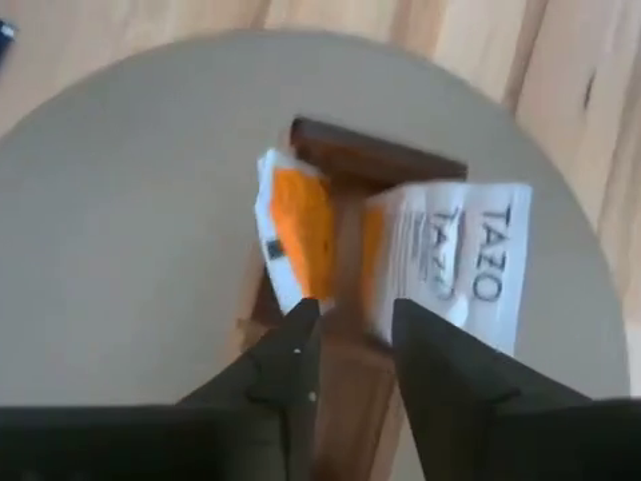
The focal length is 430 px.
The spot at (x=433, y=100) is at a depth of 23.3 cm.
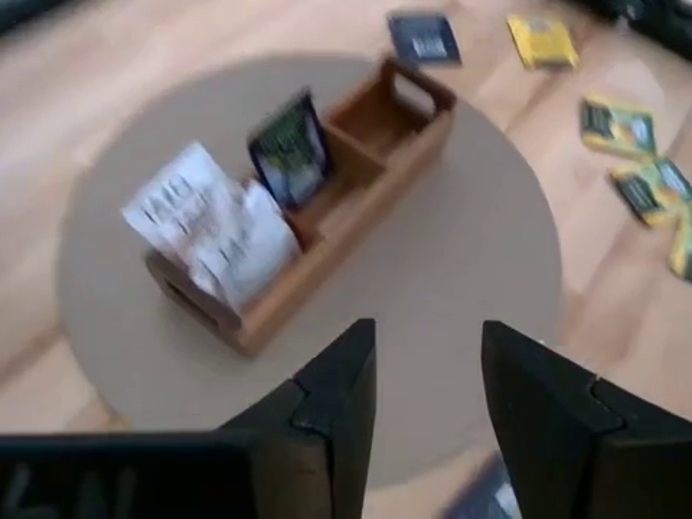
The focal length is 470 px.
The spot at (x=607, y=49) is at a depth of 49.7 cm.
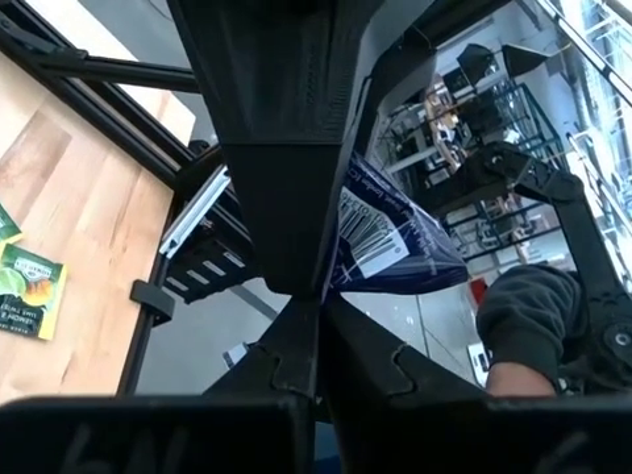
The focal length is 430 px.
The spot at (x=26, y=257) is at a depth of 37.1 cm.
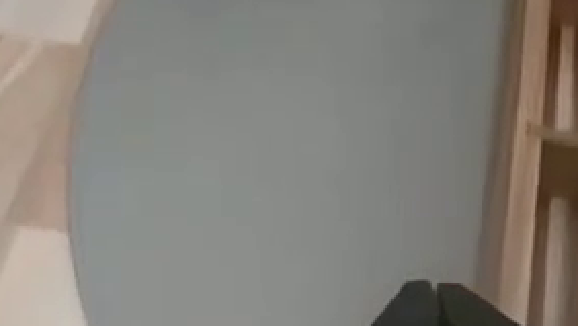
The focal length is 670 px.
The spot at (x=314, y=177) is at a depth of 25.1 cm.
